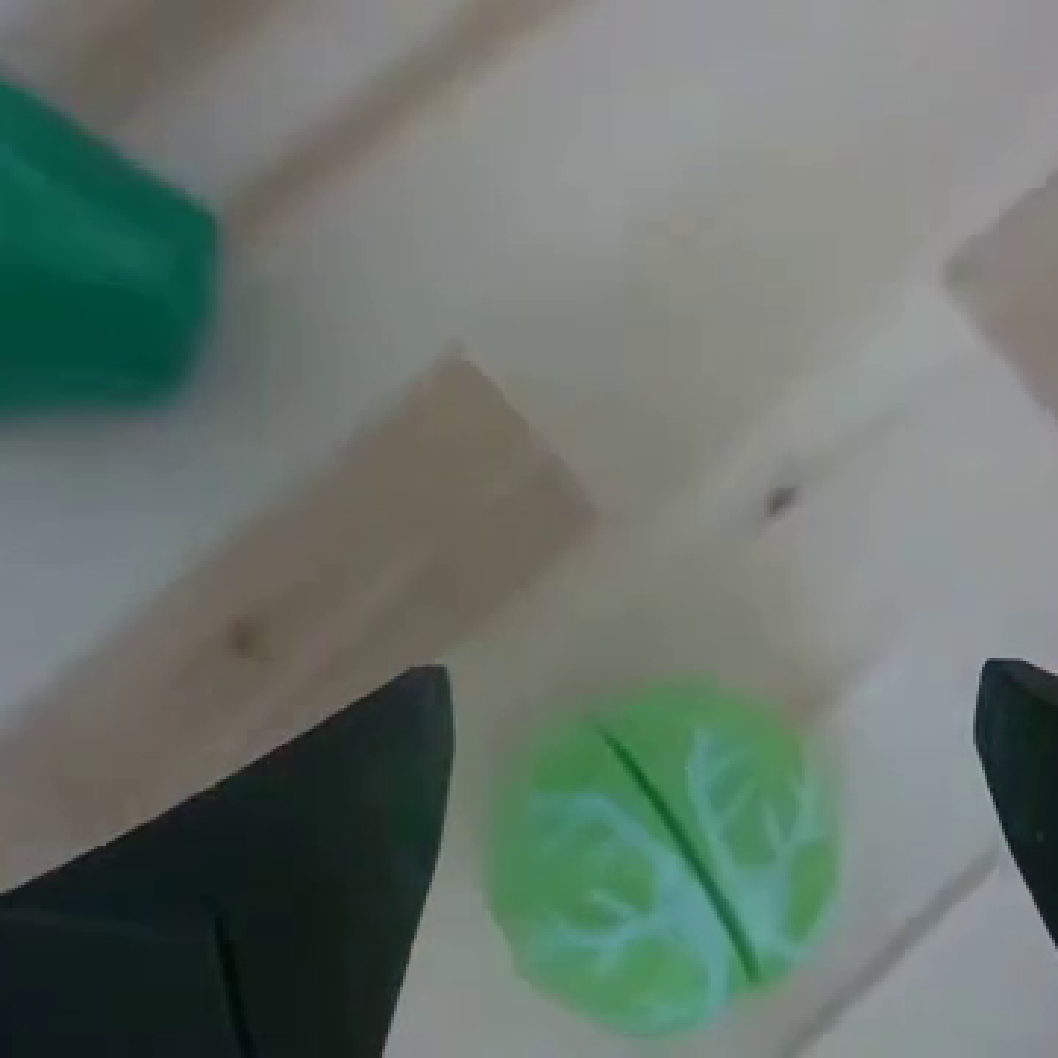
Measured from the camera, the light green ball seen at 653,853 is 12.2 centimetres away.
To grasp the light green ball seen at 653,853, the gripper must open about 4.8 centimetres.
